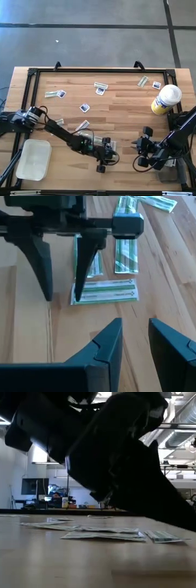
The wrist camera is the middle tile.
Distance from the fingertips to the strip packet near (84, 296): 0.144 m.
